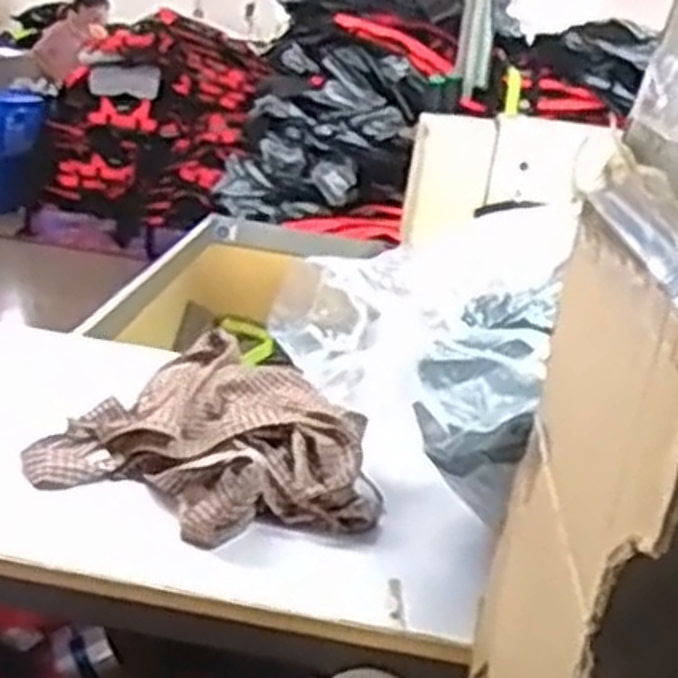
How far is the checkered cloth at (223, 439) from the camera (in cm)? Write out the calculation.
Edges: (71, 418), (373, 529)
Real size ≈ 32.0 cm
Size in pixels = √((373 − 71)² + (529 − 418)²) = 322 px
Focal length ≈ 1120 px
Distance from the camera = focal length × real size ÷ size in pixels = 1120 × 32.0 ÷ 322 = 111.3 cm
